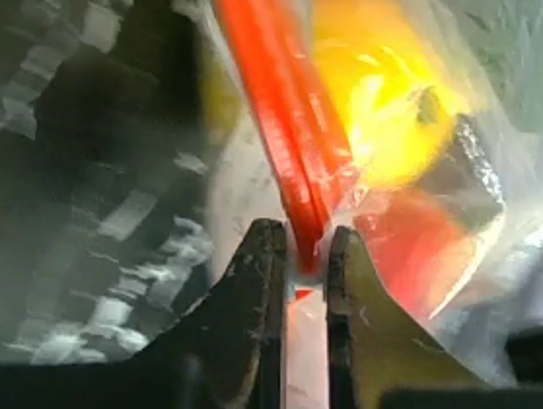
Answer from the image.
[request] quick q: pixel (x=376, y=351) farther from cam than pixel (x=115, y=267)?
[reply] no
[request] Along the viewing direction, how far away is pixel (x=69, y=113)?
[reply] roughly 8.7 in
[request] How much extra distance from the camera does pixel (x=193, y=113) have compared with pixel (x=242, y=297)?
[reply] roughly 5.9 in
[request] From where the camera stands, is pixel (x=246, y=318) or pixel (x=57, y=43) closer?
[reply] pixel (x=246, y=318)
